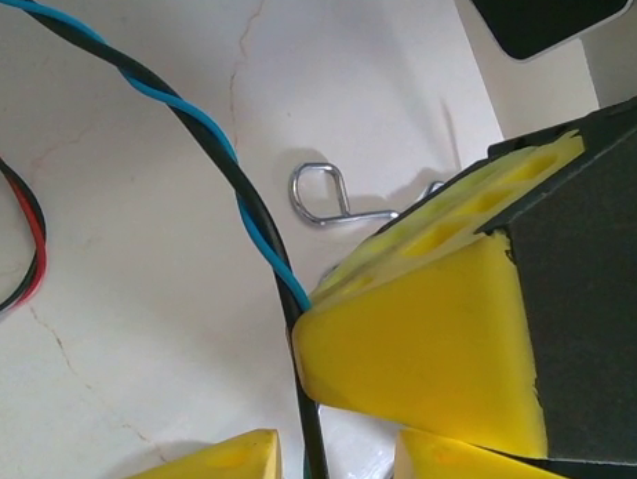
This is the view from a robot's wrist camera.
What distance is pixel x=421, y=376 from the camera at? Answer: approx. 8.4 centimeters
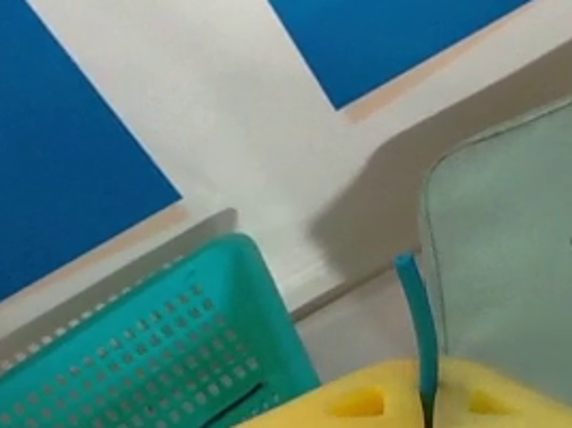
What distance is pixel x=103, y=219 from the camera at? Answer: approx. 61.3 centimeters
